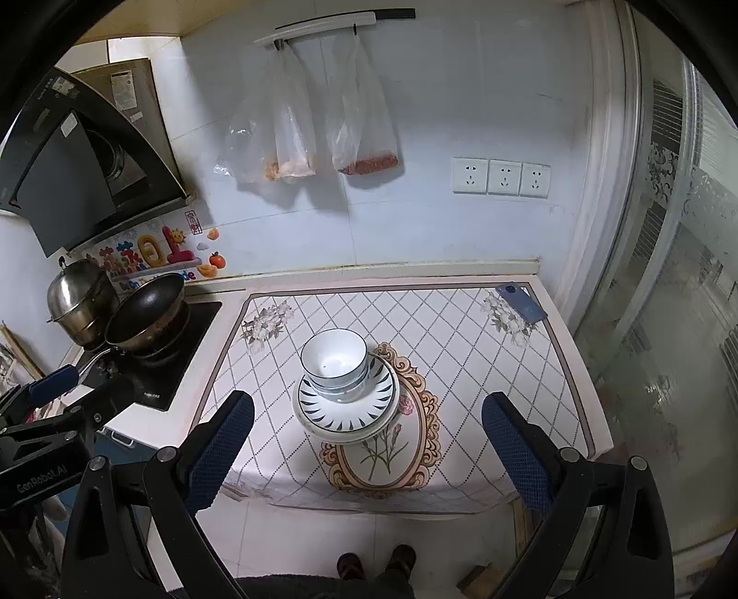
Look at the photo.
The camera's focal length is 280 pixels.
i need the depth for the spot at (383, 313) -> I'd estimate 27.6 in.
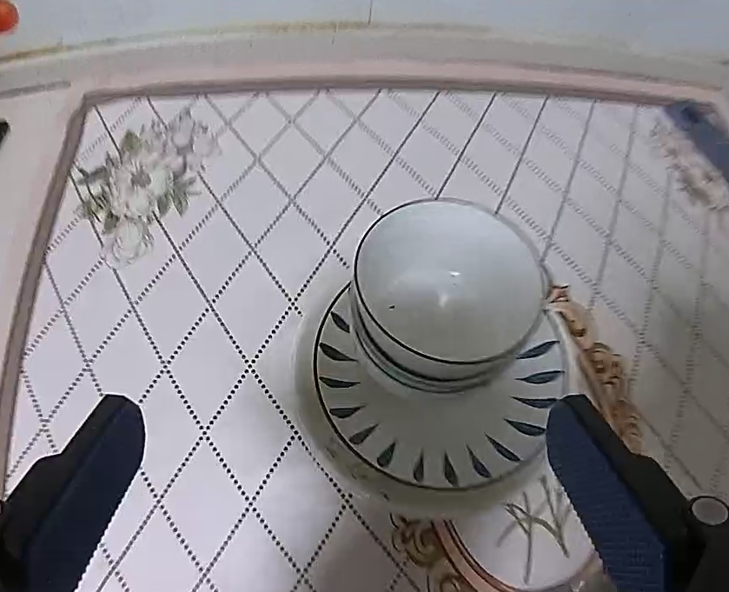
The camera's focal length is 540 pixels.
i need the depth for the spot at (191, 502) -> I'd estimate 13.5 in.
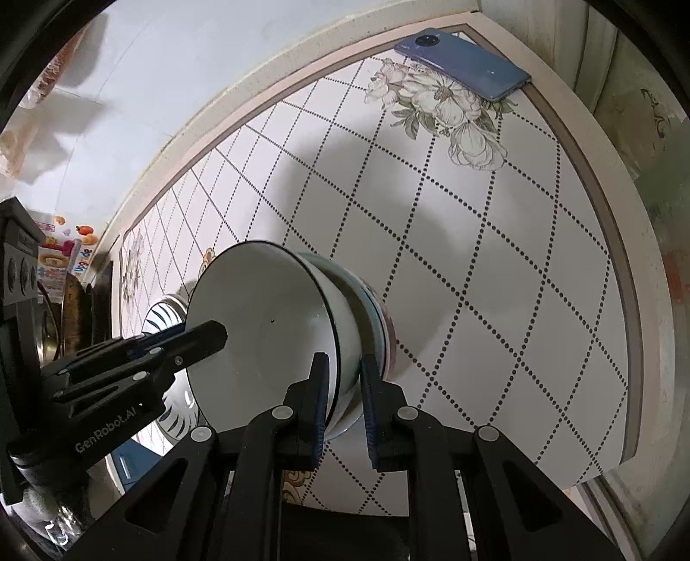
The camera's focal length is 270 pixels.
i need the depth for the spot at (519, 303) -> I'd estimate 6.2 in.
